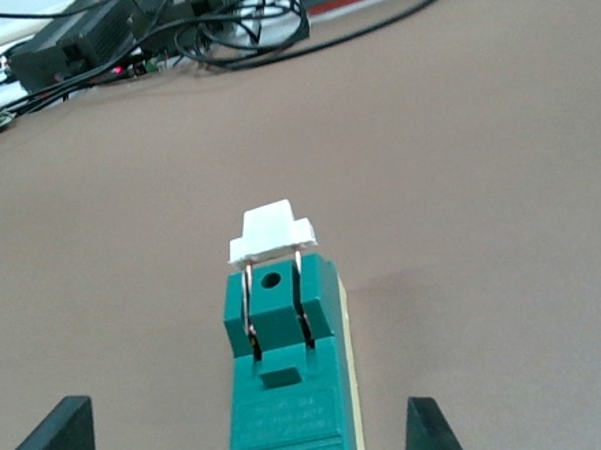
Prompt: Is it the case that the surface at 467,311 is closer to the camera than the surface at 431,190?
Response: Yep

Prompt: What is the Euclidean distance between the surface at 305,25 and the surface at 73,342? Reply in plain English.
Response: About 40.0 cm, straight-line.

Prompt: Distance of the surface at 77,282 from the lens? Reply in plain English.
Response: I'd estimate 34.5 cm.

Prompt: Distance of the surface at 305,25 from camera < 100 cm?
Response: Yep

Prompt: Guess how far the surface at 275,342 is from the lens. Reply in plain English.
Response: It's about 21.0 cm away.

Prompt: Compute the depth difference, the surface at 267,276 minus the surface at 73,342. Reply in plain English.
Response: Just about -7.8 cm.

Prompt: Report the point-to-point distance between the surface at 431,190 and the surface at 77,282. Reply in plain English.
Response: That's roughly 23.3 cm.

